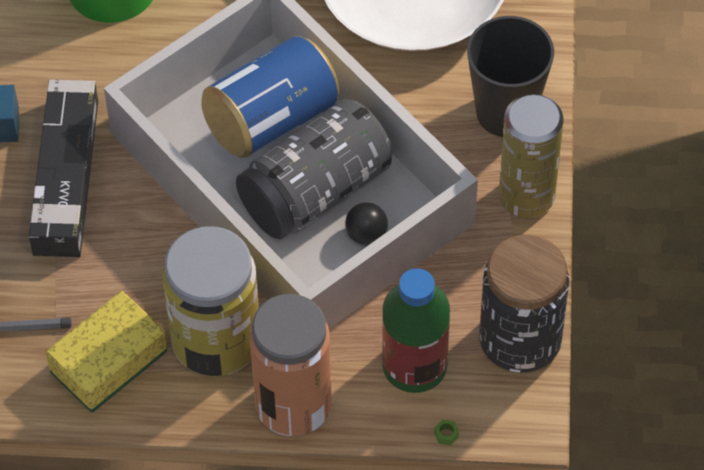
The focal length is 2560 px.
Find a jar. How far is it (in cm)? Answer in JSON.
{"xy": [523, 303], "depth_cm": 220.6}
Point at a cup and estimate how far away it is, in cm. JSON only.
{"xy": [507, 66], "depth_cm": 244.4}
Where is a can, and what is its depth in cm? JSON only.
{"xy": [530, 155], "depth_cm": 230.1}
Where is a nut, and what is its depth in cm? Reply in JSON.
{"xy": [446, 425], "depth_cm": 227.6}
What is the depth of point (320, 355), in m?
2.177
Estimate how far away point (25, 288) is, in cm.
236.1
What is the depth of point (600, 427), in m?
3.239
